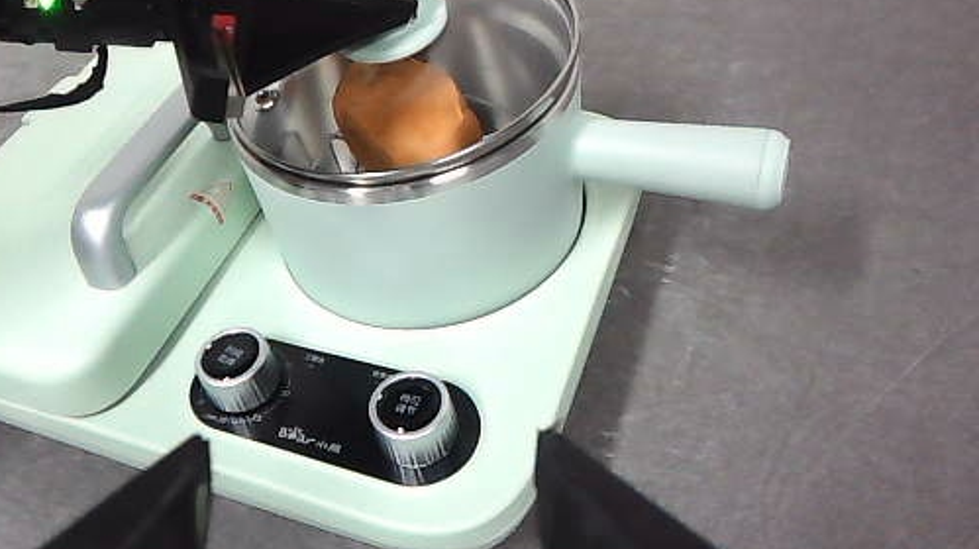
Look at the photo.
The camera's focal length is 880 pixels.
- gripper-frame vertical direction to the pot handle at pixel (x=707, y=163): down
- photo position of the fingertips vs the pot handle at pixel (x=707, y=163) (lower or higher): lower
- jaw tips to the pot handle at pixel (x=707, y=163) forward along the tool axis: 9.1 inches
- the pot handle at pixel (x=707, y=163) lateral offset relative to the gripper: 5.2 inches to the right
